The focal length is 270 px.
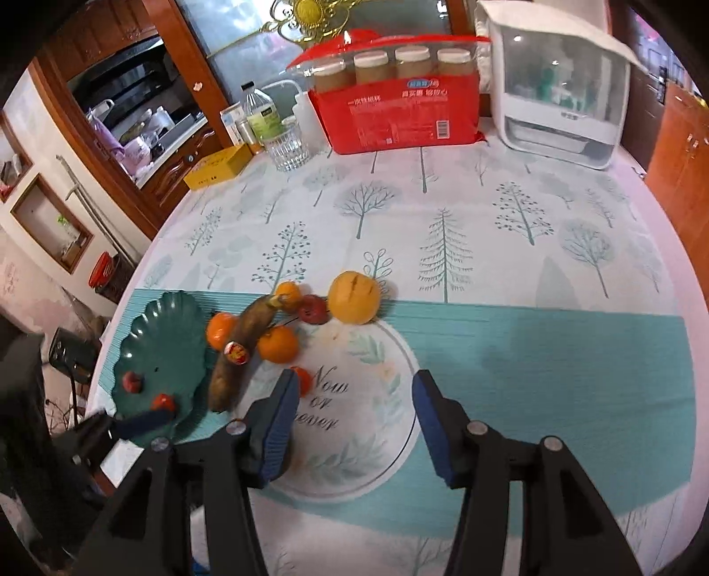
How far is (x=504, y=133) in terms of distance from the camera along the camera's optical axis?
1.173 feet

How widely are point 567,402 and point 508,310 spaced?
11.5cm

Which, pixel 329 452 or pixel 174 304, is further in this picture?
pixel 174 304

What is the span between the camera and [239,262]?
0.383 m

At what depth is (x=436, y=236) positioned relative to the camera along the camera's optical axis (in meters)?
0.316

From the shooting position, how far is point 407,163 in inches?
16.15

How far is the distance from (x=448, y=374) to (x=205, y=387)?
10.96 inches

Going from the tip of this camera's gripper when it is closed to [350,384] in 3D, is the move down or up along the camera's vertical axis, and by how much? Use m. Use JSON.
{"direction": "down", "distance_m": 0.040}

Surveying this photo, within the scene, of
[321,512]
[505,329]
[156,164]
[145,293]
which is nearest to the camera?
[321,512]

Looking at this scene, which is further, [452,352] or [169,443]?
[452,352]

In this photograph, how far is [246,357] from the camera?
0.872 feet

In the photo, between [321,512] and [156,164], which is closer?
[321,512]

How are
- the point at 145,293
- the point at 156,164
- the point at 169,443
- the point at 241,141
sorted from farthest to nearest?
the point at 156,164 > the point at 241,141 > the point at 145,293 > the point at 169,443

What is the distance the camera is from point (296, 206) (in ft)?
1.364

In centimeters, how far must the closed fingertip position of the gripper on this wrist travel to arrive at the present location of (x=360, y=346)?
14.0

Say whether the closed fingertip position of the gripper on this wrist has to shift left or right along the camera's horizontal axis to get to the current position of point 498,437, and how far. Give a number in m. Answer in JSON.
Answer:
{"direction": "right", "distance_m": 0.044}

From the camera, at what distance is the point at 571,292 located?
0.766 feet

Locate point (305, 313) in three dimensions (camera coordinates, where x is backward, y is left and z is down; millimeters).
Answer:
(-278, 52, 8)

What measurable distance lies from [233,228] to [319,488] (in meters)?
0.424

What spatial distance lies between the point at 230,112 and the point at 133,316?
567 mm

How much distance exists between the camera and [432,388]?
10.1 cm

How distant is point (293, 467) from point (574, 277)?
36.8 centimetres

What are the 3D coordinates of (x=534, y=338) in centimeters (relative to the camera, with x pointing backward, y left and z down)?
(-22.5, -17.7, 3.4)

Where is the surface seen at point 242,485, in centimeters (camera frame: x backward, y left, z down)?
(-5.5, 3.0, 4.8)

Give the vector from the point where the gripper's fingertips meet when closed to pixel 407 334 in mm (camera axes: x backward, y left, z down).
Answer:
(-135, -50, -7)

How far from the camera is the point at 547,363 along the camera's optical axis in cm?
20.9

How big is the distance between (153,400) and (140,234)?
52.88 inches
